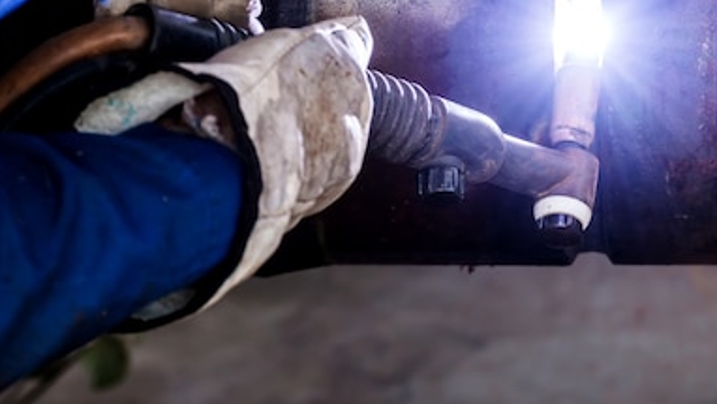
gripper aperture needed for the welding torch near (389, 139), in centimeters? I'd estimate 3.5 centimeters.
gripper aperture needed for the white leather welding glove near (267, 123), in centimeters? I'd estimate 11.7 centimeters.
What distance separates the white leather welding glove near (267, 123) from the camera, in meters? It's about 0.708 meters away.
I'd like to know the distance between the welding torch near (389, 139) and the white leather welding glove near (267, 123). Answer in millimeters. Looks like 90 millimeters.
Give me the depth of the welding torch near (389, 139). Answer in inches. About 31.0 inches from the camera.
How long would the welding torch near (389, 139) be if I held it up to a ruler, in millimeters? 254 millimeters.
